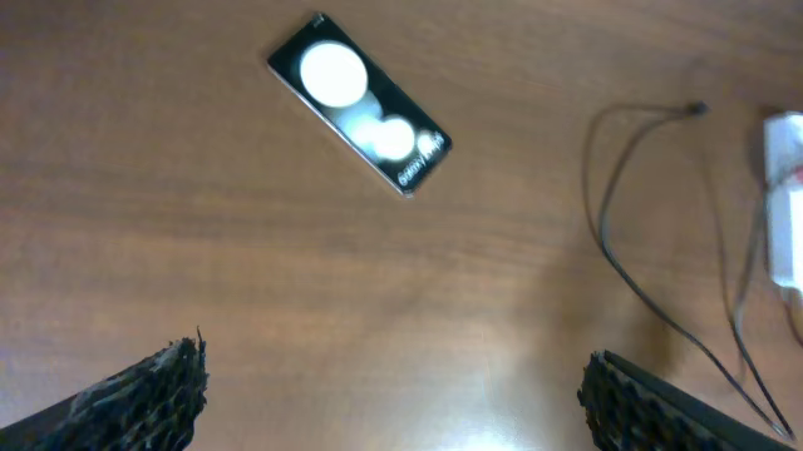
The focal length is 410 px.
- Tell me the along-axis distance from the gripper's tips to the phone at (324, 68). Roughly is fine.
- 303 millimeters
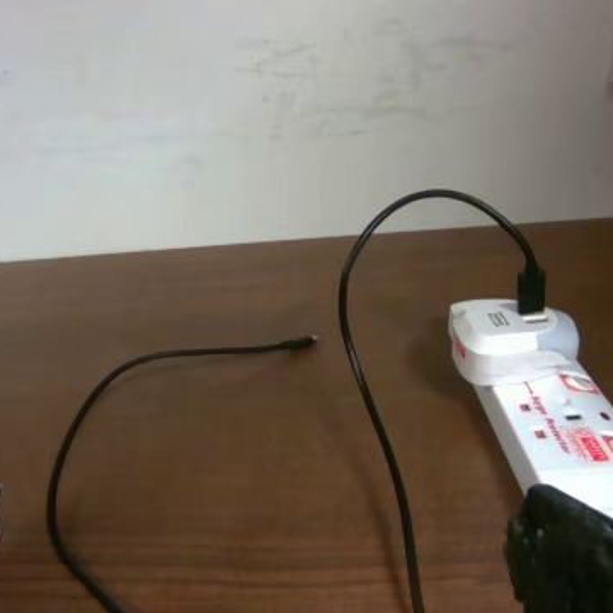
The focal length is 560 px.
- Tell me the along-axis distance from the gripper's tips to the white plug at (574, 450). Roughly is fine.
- 159 millimeters
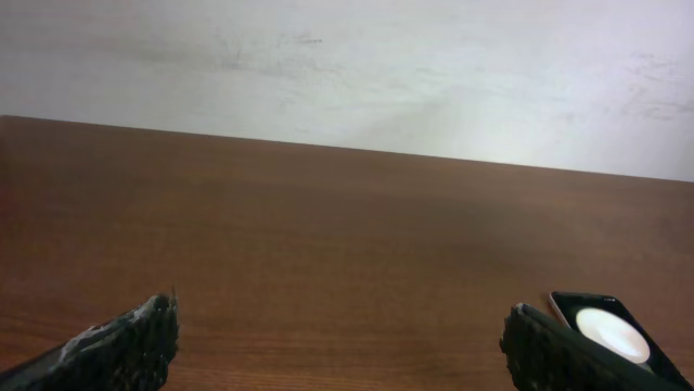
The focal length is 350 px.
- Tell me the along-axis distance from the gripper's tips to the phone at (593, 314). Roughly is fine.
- 181 millimeters
